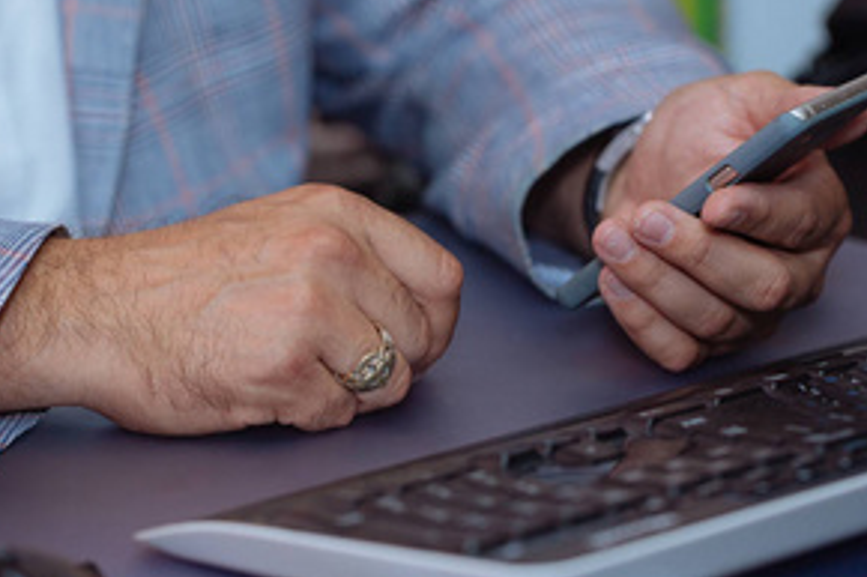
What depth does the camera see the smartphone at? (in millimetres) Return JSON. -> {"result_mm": 830}
